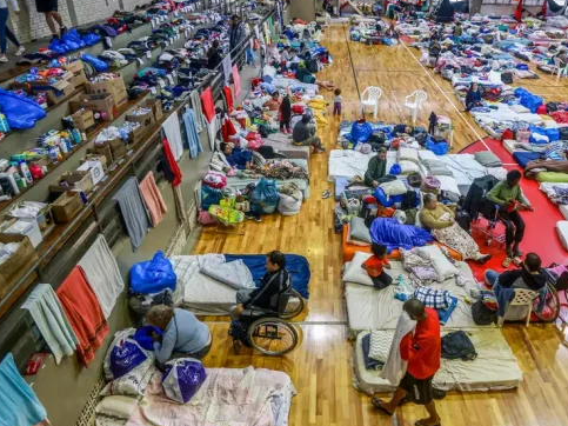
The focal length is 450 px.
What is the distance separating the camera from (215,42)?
10.5 m

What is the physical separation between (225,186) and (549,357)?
5.80m

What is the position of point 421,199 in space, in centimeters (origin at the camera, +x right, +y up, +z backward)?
(256, 25, -803)

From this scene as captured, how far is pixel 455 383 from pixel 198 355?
2818 millimetres

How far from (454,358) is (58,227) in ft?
14.1

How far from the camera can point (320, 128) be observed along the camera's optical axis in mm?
11888

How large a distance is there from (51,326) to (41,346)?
0.54ft

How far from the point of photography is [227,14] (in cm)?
1456

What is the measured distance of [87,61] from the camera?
683cm

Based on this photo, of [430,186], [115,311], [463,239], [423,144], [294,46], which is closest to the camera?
[115,311]

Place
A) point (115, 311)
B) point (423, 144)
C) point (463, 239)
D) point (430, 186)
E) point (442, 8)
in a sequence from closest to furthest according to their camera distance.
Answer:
point (115, 311), point (463, 239), point (430, 186), point (423, 144), point (442, 8)

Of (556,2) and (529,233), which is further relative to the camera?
(556,2)

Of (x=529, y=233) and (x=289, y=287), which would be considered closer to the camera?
(x=289, y=287)

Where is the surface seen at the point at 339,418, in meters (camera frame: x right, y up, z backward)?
(0.58, -2.11, -4.51)

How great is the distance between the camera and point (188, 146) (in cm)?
773

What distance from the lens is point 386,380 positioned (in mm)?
4612

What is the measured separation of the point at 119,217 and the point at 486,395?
456cm

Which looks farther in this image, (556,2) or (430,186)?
(556,2)

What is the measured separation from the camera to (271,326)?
5.38 meters

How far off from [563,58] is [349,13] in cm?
1577

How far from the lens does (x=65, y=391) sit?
4093 millimetres

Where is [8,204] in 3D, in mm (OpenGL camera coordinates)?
(-2331, 70, -4179)

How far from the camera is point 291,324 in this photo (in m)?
5.48
